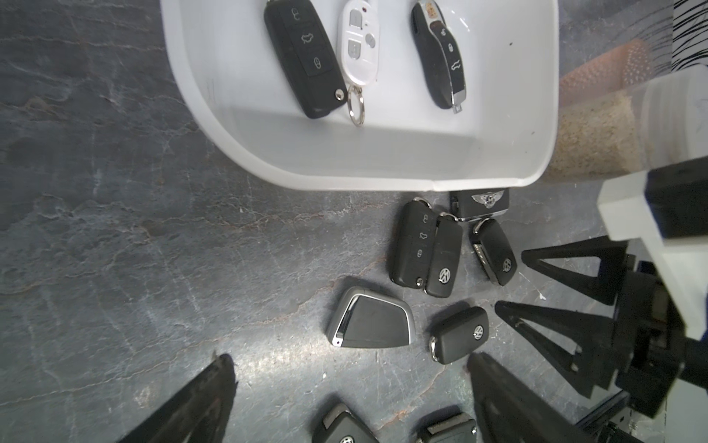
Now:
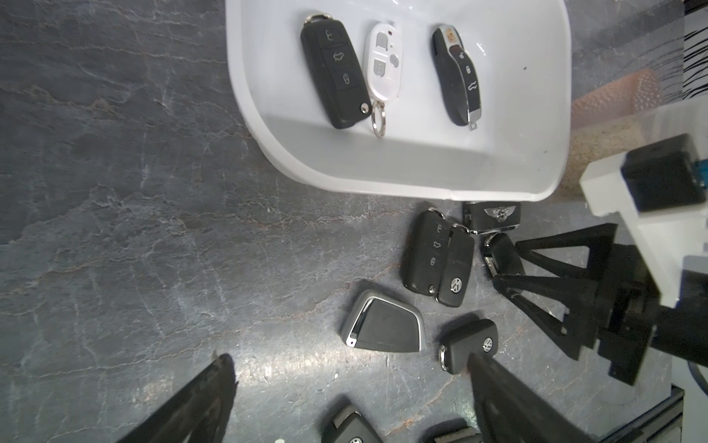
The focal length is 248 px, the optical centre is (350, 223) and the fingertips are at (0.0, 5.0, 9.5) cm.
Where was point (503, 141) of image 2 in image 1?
[490, 124]
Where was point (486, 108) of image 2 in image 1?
[471, 89]
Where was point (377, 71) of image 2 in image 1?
[352, 52]
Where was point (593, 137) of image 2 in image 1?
[582, 115]
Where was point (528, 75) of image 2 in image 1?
[515, 51]
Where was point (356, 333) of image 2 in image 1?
[342, 332]
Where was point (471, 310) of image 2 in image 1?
[461, 298]
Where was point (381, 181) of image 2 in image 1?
[360, 176]
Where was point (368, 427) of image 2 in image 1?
[359, 424]
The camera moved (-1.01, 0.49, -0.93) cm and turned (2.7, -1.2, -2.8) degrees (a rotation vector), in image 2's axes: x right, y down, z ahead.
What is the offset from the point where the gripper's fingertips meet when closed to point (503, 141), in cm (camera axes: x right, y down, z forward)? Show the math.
Same point in image 1: (490, 124)
Lens distortion: small
Corrected for the turn = (490, 124) rotated by (-2.7, 1.2, 2.8) degrees = (499, 143)
Shift in x = 499 - 503 = -4 px, too small to triangulate
Depth by eye ~ 23.6 cm
Right of the camera ~ 14.5 cm
Down from the camera ~ -7.3 cm
Offset = (right, down, depth) - fingertips = (14.5, -7.3, 23.6) - (0.0, 5.0, 9.5) = (14.5, -12.3, 14.1) cm
Between the fingers? no
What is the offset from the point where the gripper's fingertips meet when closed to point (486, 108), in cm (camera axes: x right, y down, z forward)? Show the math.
Same point in image 1: (471, 89)
Lens distortion: small
Corrected for the turn = (471, 89) rotated by (-2.7, 1.2, 2.8) degrees = (481, 108)
Shift in x = 481 - 486 = -5 px, too small to triangulate
Depth by eye ~ 24.2 cm
Right of the camera ~ 13.2 cm
Down from the camera ~ -10.5 cm
Offset = (right, down, depth) - fingertips = (13.2, -10.5, 24.2) - (0.0, 5.0, 9.5) = (13.2, -15.5, 14.7) cm
Between the fingers? no
